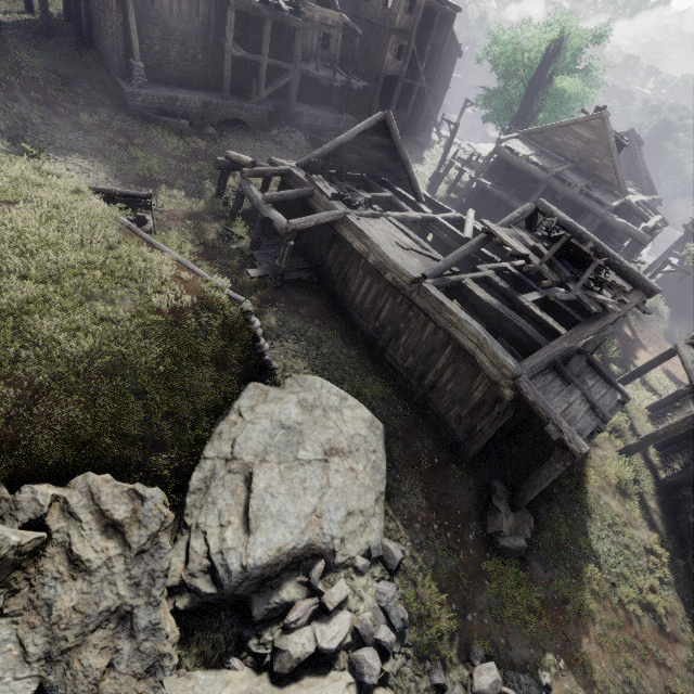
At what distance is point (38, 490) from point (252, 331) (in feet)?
18.5

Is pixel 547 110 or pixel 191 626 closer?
pixel 191 626

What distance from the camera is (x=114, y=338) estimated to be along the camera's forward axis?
700 centimetres

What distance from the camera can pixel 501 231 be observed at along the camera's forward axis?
1207cm

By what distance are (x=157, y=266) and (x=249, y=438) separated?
199 inches

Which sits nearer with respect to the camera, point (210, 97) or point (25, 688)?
point (25, 688)

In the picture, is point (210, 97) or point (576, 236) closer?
point (576, 236)

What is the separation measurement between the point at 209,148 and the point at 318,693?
24171 millimetres

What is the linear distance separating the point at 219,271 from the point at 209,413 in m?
7.23

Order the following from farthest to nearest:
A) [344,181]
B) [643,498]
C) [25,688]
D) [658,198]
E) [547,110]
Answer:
1. [547,110]
2. [658,198]
3. [344,181]
4. [643,498]
5. [25,688]

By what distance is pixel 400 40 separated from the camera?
27.7 metres

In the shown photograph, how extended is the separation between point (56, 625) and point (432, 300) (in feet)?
37.0

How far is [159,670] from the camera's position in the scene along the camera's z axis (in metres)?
5.49

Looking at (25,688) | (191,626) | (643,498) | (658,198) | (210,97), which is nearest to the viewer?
(25,688)

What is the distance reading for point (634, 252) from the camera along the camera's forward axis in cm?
2278

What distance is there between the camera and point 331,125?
2650 centimetres

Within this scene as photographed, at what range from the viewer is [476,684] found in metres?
7.57

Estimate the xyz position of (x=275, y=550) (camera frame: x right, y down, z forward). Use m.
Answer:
(-1.48, 4.24, 7.23)

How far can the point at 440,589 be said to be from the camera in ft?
29.3

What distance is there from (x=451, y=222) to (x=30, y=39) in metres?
25.8

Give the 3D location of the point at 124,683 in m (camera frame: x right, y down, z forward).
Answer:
(-3.35, 5.06, 5.22)

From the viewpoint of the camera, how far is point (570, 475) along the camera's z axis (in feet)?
43.0

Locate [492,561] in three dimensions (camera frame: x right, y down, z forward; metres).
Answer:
(4.04, 5.93, 9.60)
